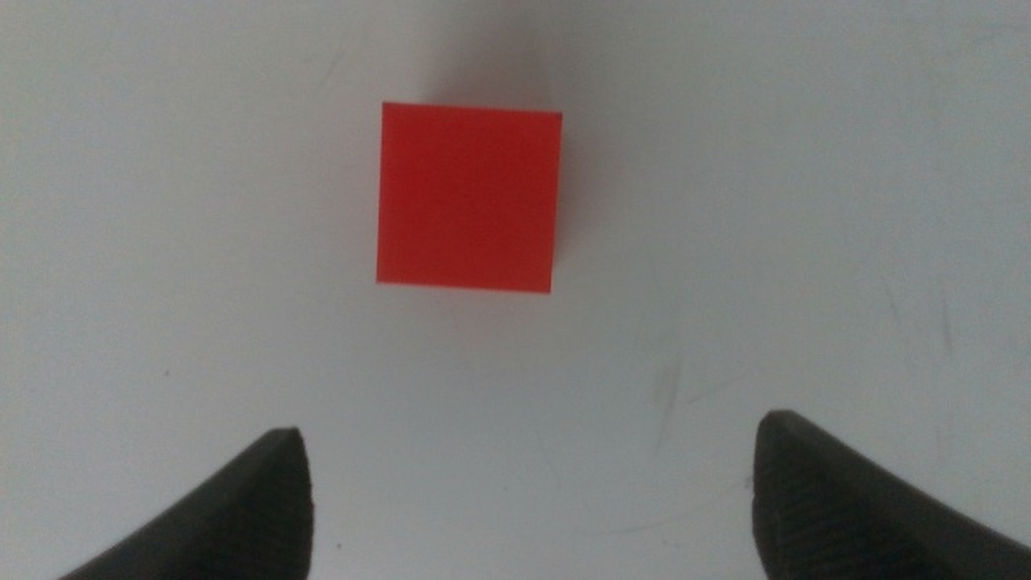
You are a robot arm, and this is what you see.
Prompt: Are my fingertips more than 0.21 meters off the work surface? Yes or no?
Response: No

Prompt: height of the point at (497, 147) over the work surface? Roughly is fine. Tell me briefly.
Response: It's 0.05 meters up.

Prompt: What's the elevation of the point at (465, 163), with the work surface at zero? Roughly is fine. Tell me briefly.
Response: It's 0.05 meters up.

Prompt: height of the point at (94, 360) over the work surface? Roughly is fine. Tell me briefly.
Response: Its height is 0.00 meters.

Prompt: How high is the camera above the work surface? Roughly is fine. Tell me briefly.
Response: The camera is at 0.25 meters.

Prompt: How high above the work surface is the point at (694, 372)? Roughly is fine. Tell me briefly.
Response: It's 0.00 meters up.

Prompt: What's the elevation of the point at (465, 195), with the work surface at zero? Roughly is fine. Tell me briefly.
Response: It's 0.05 meters up.

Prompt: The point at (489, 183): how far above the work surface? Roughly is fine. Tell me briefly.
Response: Its height is 0.05 meters.

